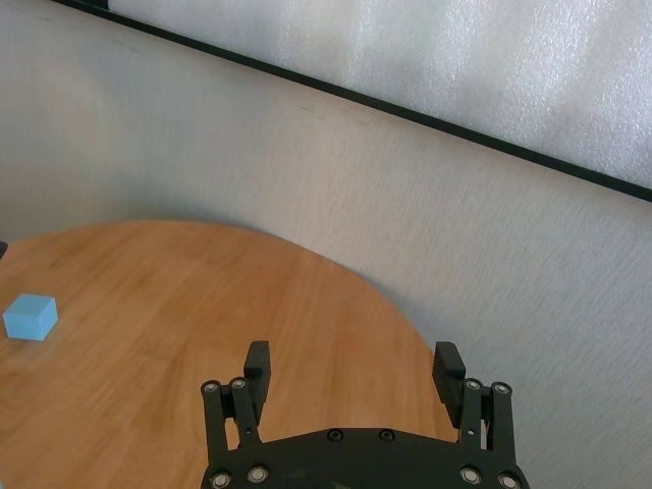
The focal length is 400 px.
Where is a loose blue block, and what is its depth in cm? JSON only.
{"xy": [31, 317], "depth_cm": 36.8}
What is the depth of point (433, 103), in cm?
44.9
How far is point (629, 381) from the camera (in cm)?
50.8
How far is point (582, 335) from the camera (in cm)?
50.8
